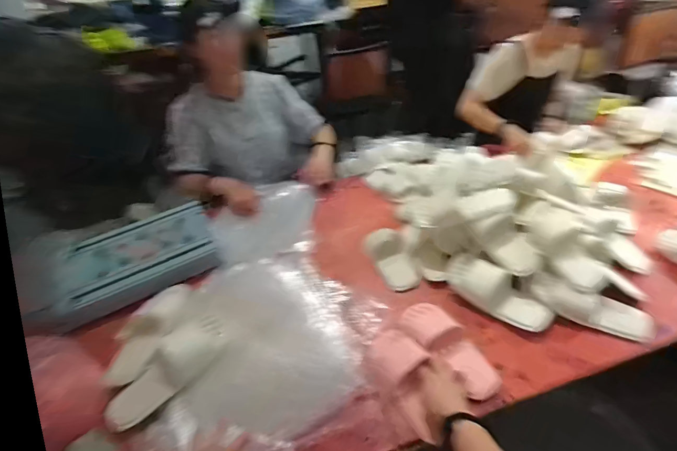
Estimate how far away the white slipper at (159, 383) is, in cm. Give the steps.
Opposite edges: (105, 422), (222, 328)
True size across the view ≈ 31.5 cm
Size in the image = sqrt((222 - 105)^2 + (422 - 328)^2) = 150 px
Focal length ≈ 370 px
Depth = focal length * true size / size in the image = 370 * 31.5 / 150 = 77.7 cm
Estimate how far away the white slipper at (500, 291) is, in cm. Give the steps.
Opposite edges: (447, 264), (551, 324)
True size across the view ≈ 27.4 cm
Size in the image = sqrt((551 - 447)^2 + (324 - 264)^2) = 120 px
Depth = focal length * true size / size in the image = 370 * 27.4 / 120 = 84.5 cm
